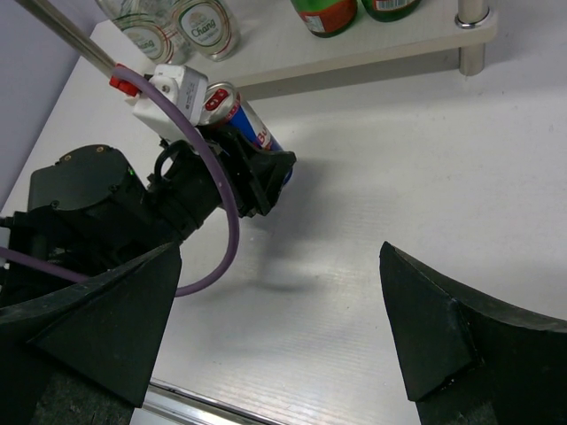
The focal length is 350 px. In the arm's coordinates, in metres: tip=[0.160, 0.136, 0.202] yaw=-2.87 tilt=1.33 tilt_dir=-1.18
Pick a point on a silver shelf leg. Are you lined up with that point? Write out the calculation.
Silver shelf leg: at (471, 66)
Going straight down, the gripper lands at: (381, 314)
Offset right in the image ≈ 0.120 m
Offset up in the image ≈ 0.242 m
Image right, in the arm's axes = (cos(yaw), sin(yaw)) = (cos(-2.87), sin(-2.87)) = (-0.963, -0.268)
Image up, in the arm's axes = (-sin(yaw), cos(yaw)) = (0.268, -0.963)
Move = offset right × image right + offset up × image up = 0.120 × (-0.963, -0.268) + 0.242 × (0.268, -0.963) = (-0.051, -0.265) m
Goal = tip + move = (0.160, 0.136) + (-0.051, -0.265) = (0.109, -0.129) m
Distance to move = √((-0.051)² + (-0.265)²) = 0.270 m
Lined up (within 0.02 m)? 0.270 ≥ 0.02, so no
